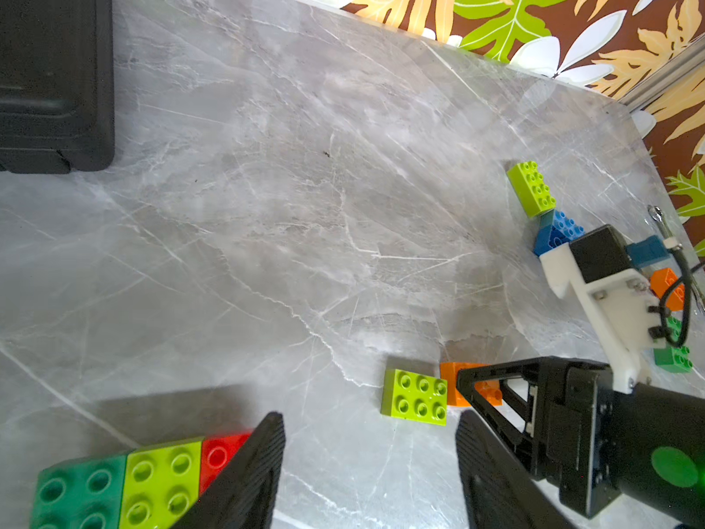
What's the span of the lime brick at (x=414, y=393) along its longest direction? Round it. Write numbers in words.
Answer:
five centimetres
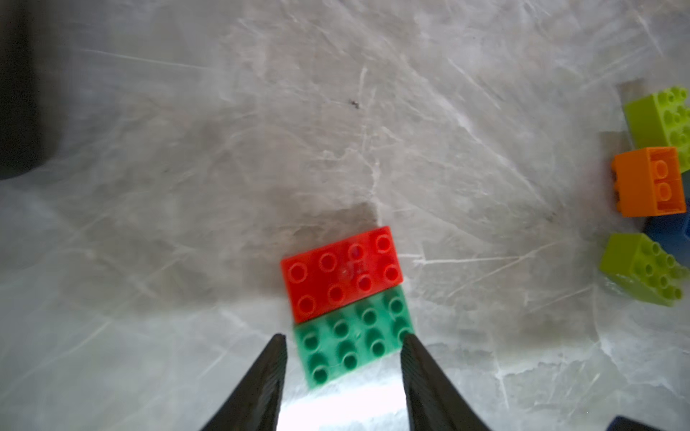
What's the span of the dark green lego brick at (x=348, y=337) along its longest direction? Round it. Write numbers in words.
Answer:
six centimetres
